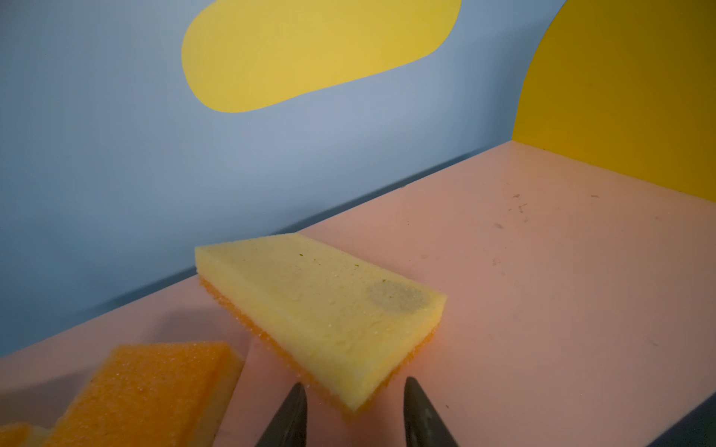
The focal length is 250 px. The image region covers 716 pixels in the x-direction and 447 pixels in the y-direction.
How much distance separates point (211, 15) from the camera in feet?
0.633

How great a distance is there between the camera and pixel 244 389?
12.9 cm

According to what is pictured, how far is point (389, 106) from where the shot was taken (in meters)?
0.268

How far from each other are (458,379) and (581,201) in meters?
0.162

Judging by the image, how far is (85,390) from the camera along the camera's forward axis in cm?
12.2

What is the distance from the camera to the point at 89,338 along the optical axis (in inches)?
6.80

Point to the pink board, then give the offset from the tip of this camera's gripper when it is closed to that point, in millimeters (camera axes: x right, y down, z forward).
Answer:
(542, 270), offset (113, -37, 54)

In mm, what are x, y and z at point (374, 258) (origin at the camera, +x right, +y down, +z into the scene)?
(15, 8, 177)

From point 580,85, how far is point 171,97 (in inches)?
13.08

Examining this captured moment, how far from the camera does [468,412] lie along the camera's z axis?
0.106 metres

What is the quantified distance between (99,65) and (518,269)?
0.331 m

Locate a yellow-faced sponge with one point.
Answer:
[322, 306]

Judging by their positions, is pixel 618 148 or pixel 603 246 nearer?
pixel 603 246

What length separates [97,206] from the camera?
0.248 metres

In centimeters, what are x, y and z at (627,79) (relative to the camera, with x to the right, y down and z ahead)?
(18.7, -10.6, 17.1)

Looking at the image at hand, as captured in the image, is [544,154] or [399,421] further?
[544,154]

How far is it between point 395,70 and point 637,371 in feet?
0.880

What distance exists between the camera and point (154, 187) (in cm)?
25.2

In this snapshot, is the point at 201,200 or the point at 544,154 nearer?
the point at 544,154
